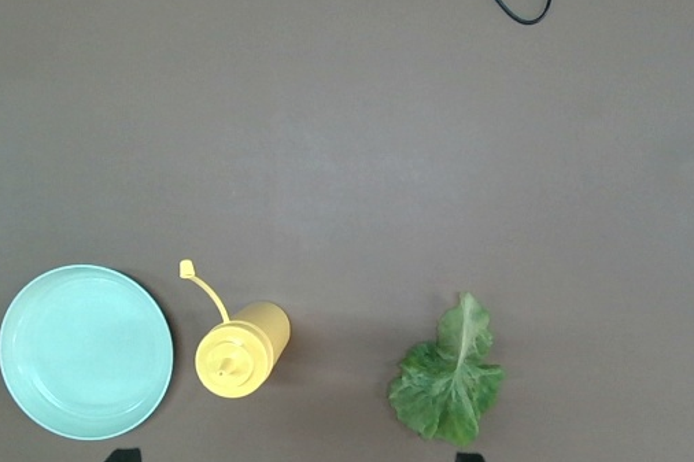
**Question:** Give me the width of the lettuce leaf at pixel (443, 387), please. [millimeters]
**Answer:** 108 mm

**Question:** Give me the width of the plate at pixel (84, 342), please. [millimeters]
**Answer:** 194 mm

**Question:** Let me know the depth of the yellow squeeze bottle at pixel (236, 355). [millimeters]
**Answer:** 435 mm

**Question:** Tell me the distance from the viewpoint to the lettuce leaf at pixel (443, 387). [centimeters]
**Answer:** 58.5 cm

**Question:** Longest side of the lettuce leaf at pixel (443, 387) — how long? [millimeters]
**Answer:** 158 mm

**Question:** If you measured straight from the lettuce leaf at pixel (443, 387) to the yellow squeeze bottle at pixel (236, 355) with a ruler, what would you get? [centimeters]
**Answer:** 25.6 cm

